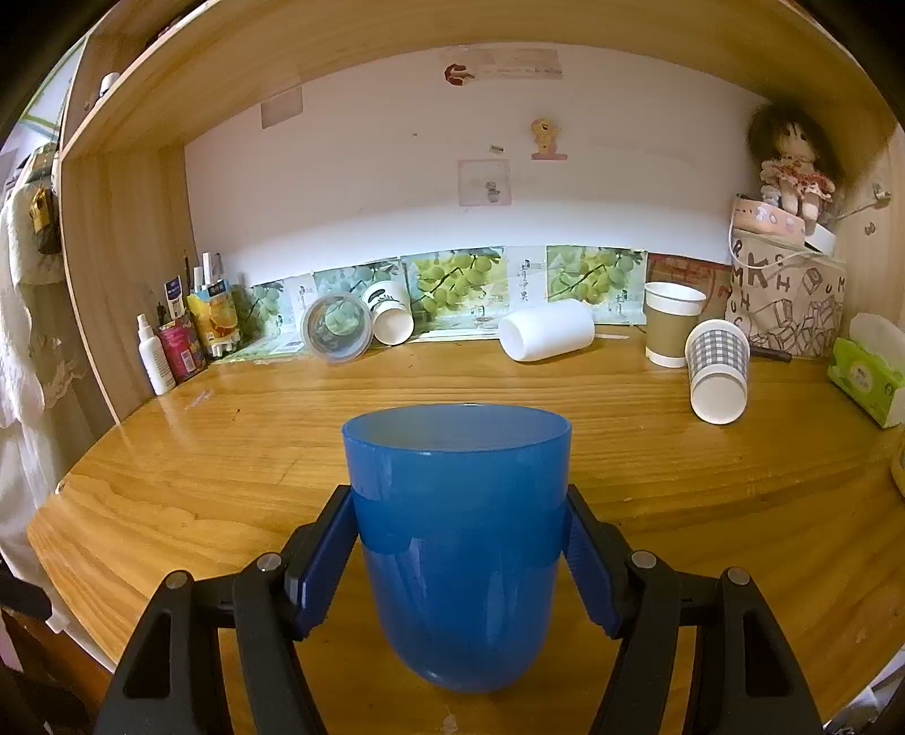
- the white cup @ (546, 331) width (real) (cm): 5.9
- the blue cup @ (457, 543) ↔ the checked cup @ (717, 371) distance (cm): 25.2
- the brown paper cup @ (673, 323) depth (from camera) (cm): 30.3
- the checked cup @ (717, 371) camera distance (cm): 21.8
- camera-to-white cup @ (546, 331) distance (cm): 34.1
